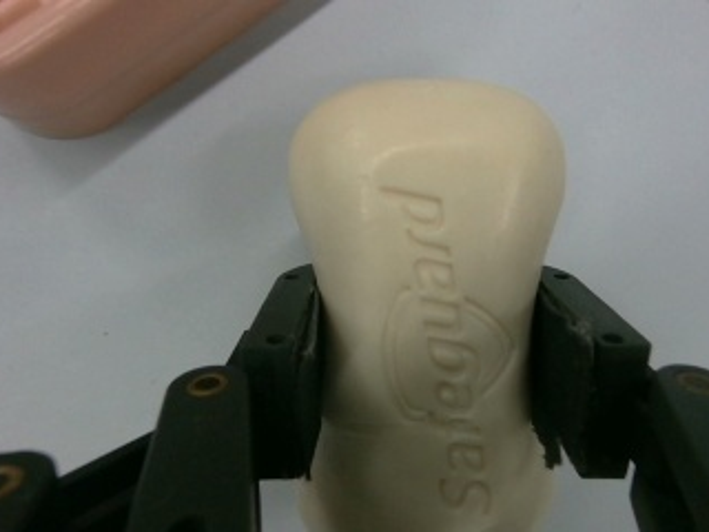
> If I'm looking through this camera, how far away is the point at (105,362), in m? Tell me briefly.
About 0.128 m.
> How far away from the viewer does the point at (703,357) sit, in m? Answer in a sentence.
The camera is 0.130 m from the point at (703,357).
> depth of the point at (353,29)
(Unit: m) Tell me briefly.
Roughly 0.130 m.
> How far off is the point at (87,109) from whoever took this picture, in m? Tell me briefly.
0.118 m or so.
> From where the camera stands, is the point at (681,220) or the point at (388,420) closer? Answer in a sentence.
The point at (388,420) sits closer.
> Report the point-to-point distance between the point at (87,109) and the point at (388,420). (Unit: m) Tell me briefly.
Estimated: 0.101 m.
